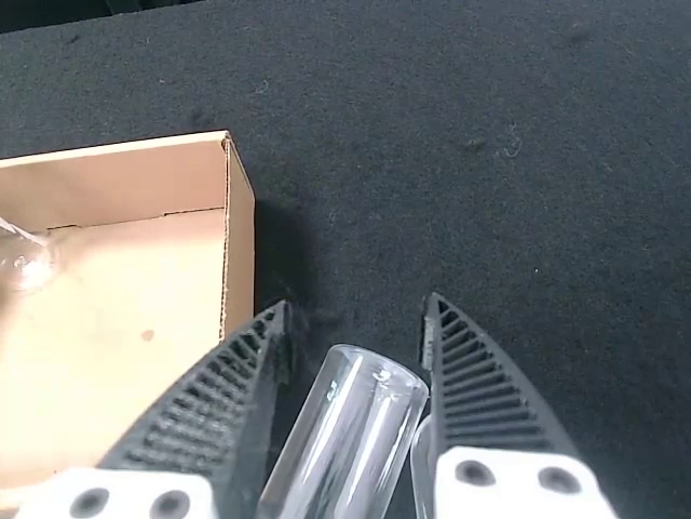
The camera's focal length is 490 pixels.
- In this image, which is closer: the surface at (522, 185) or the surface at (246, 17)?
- the surface at (522, 185)
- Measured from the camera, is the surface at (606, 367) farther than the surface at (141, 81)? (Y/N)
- N
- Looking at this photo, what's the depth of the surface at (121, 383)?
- about 22.2 cm
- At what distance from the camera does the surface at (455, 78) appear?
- about 29.1 cm
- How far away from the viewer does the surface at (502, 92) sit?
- about 28.1 cm
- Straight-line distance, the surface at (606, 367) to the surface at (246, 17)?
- about 30.9 cm
